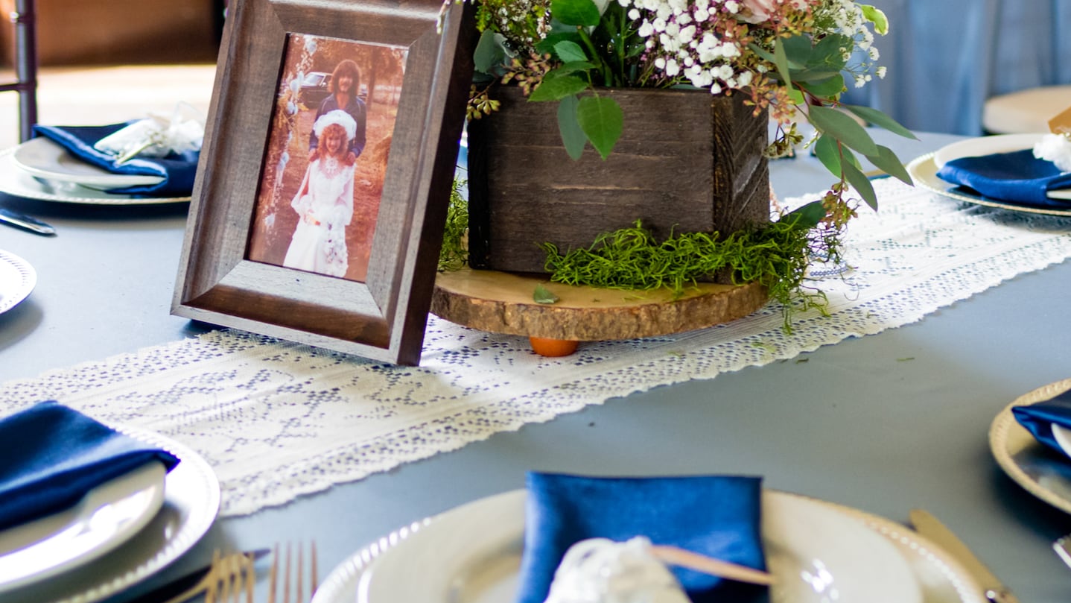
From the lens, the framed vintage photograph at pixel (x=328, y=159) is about 5 ft away.
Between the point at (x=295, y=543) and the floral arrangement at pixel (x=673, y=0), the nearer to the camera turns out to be the point at (x=295, y=543).
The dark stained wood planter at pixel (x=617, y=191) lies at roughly 5 ft from the camera.
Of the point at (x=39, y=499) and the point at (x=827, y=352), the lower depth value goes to the point at (x=39, y=499).
